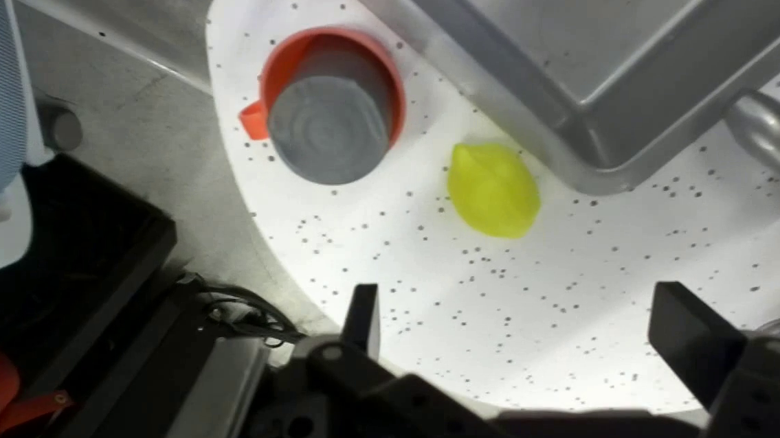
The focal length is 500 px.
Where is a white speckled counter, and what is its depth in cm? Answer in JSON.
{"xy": [515, 339], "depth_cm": 31.8}
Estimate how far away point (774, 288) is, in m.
0.29
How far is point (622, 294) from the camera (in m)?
0.29
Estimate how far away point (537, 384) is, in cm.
33.8
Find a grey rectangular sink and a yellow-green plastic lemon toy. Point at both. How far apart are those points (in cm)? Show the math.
Grey rectangular sink: pixel (488, 75), depth ≈ 22.2 cm
Yellow-green plastic lemon toy: pixel (494, 191), depth ≈ 22.4 cm
Difference in the image plane ≈ 5.2 cm
Depth difference = 22.4 - 22.2 = 0.2 cm
Straight-line distance = √(difference in the image plane² + depth difference²) = √(5.2² + 0.2²) = 5.2 cm
